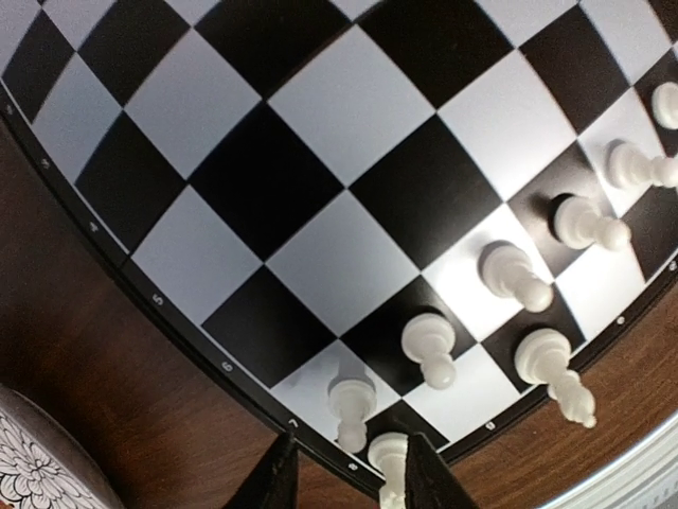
Q1. does the spot at (430,435) exceed 16 cm in distance from the camera
1) No
2) Yes
A1. 1

Q2. The spot at (604,399) to the spot at (267,355), how far?
1) 26.3 cm
2) 15.9 cm
3) 9.6 cm
4) 5.8 cm
A2. 2

Q3. Distance between the spot at (573,392) and the spot at (229,133) please
1) 3.5 cm
2) 11.8 cm
3) 5.2 cm
4) 7.9 cm
A3. 2

Q4. Which lies at a shorter distance from the camera: the spot at (573,392) or the spot at (604,399)?
1) the spot at (604,399)
2) the spot at (573,392)
A4. 2

